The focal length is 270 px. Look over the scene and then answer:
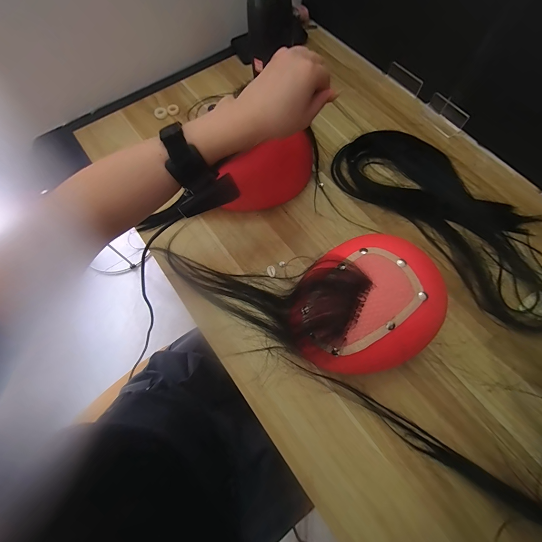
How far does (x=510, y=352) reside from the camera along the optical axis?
1.221 ft

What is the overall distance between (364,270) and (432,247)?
215mm

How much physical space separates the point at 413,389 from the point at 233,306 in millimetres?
265

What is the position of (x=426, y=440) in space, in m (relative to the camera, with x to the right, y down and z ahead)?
(0.190, 0.207, 0.333)

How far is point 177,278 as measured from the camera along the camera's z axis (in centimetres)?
41.8

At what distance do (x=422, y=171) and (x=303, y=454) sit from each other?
488mm

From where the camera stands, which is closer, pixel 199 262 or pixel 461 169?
pixel 199 262

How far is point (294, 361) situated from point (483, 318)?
0.907 feet

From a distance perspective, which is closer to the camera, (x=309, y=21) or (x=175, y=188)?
(x=175, y=188)

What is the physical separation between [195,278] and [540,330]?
48.7 centimetres

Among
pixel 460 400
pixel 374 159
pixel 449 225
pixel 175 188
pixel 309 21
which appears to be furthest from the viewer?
pixel 309 21

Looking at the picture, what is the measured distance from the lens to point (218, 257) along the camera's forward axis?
1.415 feet

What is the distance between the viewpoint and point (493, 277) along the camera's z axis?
408 mm

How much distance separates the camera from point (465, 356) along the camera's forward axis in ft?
1.227

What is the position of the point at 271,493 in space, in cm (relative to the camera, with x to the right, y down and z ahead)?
(0.0, 40.7, 50.1)

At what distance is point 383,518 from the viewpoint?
0.304m

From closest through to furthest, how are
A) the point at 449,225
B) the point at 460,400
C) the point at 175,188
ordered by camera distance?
the point at 175,188, the point at 460,400, the point at 449,225

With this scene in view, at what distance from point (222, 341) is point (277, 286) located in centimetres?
11.2

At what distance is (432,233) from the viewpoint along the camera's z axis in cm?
44.4

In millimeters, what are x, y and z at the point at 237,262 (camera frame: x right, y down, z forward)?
(-52, -14, 428)

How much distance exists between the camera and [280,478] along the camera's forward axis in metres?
0.508

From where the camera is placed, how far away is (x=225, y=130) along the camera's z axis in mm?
271

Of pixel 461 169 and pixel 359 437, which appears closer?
pixel 359 437
